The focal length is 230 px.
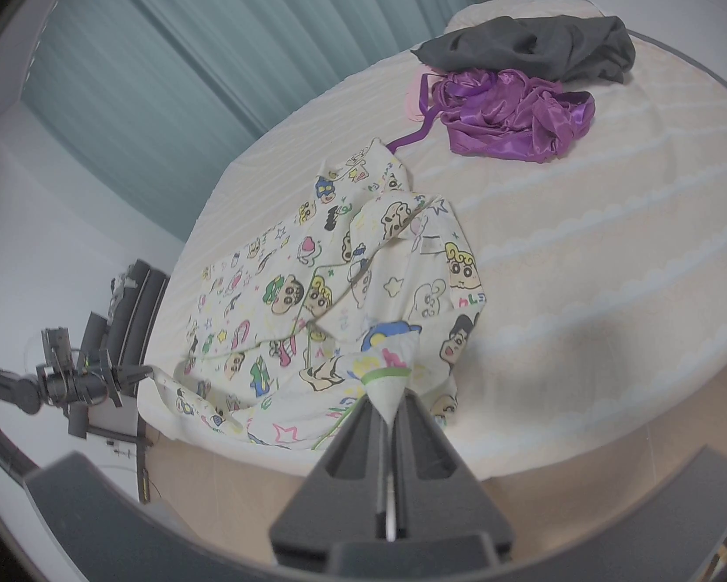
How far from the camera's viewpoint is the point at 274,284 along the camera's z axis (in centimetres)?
33.2

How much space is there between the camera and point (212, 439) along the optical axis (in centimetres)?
29.1

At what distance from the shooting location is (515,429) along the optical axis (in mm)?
131

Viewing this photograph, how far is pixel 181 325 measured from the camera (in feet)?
1.696

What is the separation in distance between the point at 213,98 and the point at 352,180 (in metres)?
1.621

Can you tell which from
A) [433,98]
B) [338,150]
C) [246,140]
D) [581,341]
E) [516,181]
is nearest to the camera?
[581,341]

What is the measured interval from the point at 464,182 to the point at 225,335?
1.413ft

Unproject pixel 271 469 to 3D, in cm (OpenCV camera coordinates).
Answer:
(-11.2, 21.2, 22.3)

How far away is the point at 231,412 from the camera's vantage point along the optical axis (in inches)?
10.56

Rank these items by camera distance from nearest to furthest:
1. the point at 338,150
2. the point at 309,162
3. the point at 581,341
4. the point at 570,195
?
the point at 581,341 < the point at 570,195 < the point at 338,150 < the point at 309,162

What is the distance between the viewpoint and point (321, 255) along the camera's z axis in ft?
0.992

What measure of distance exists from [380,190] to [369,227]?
0.057 metres

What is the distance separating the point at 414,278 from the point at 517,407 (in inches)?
5.29

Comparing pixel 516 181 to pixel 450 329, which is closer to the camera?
pixel 450 329

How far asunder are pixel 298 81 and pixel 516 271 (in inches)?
63.65

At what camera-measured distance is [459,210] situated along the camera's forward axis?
22.9 cm

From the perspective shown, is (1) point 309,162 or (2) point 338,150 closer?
(2) point 338,150

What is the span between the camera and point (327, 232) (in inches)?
12.56

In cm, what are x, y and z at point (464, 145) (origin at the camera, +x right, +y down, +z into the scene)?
(13.5, -19.7, 25.4)

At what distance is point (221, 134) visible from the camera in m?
1.265

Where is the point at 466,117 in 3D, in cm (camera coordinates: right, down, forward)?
(14.1, -24.2, 24.6)

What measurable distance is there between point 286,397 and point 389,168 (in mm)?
307
